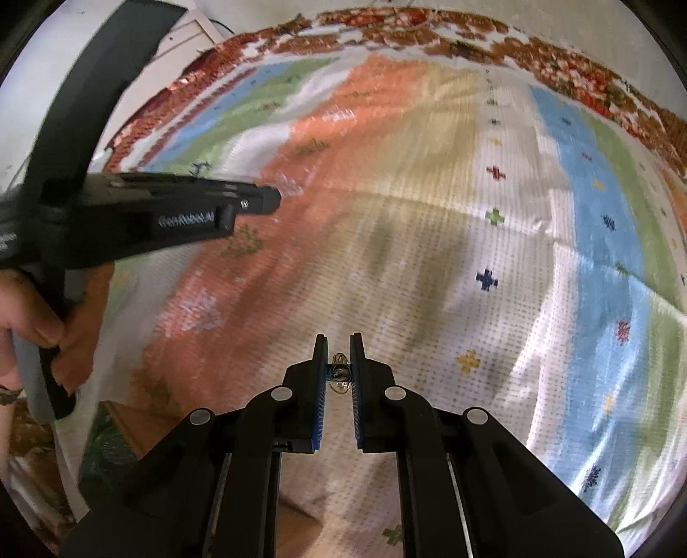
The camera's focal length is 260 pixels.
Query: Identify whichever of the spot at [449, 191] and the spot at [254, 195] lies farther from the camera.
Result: The spot at [449, 191].
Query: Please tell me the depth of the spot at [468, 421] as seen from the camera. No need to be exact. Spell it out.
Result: Six centimetres.
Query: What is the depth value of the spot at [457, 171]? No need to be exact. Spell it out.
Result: Twenty-one centimetres.
